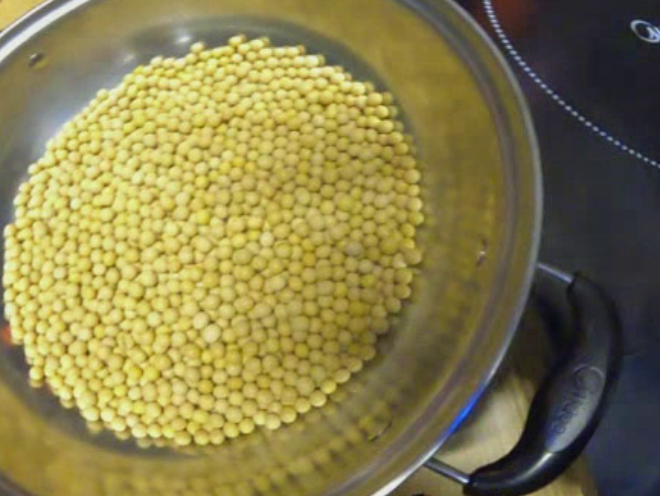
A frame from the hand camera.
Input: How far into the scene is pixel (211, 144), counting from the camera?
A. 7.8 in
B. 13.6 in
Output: A
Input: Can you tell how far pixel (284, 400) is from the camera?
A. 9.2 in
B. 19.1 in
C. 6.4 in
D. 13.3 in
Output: C
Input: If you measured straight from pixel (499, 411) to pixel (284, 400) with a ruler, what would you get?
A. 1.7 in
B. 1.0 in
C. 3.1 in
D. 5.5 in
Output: C
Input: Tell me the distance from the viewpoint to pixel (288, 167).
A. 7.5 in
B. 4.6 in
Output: A
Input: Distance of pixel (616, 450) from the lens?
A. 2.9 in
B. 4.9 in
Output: B
